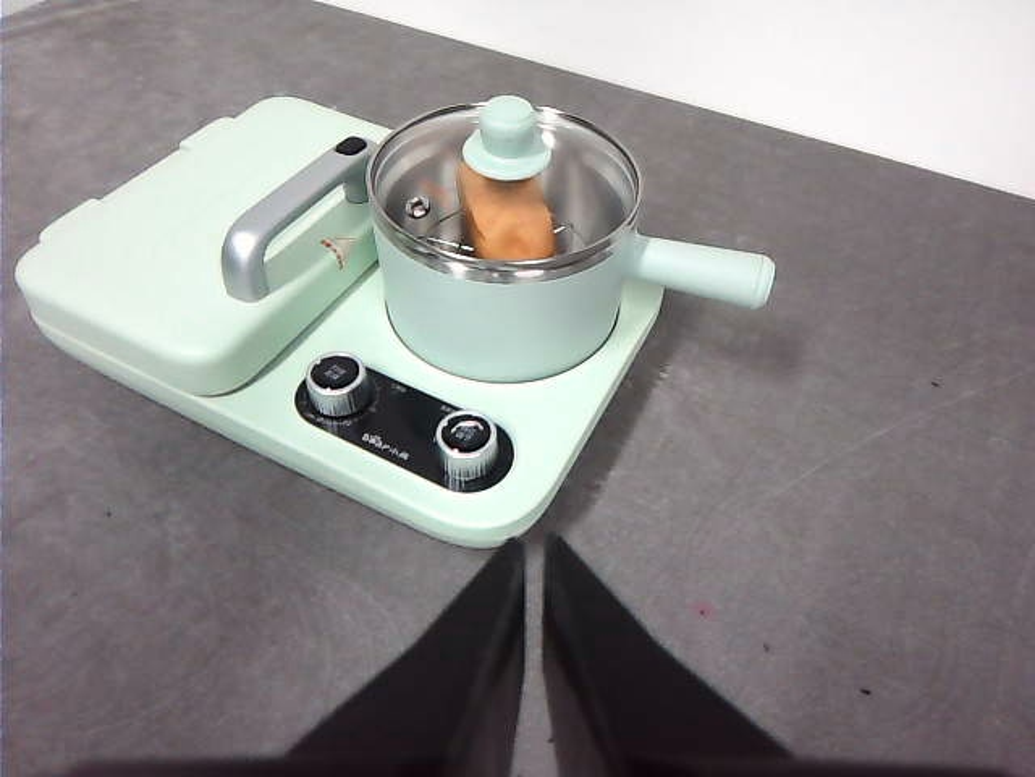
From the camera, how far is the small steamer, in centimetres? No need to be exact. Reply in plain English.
The estimated depth of the small steamer from the camera is 39 cm.

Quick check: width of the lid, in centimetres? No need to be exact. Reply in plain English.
The real-world width of the lid is close to 10 cm.

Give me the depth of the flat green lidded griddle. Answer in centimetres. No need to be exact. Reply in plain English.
The depth at the flat green lidded griddle is 44 cm.

